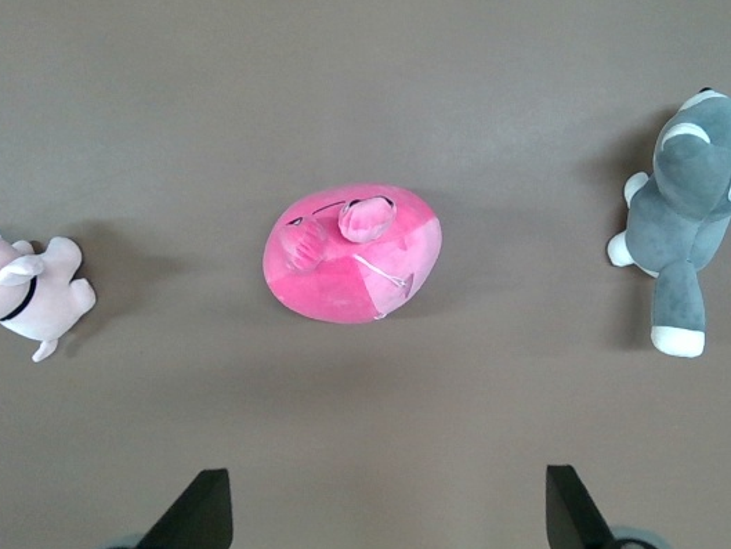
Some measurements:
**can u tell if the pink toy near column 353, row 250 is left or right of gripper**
In this image, the pink toy near column 353, row 250 sits on the gripper's left.

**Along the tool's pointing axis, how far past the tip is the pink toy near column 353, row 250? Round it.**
The approach depth from the fingertips to the pink toy near column 353, row 250 is about 13 inches.

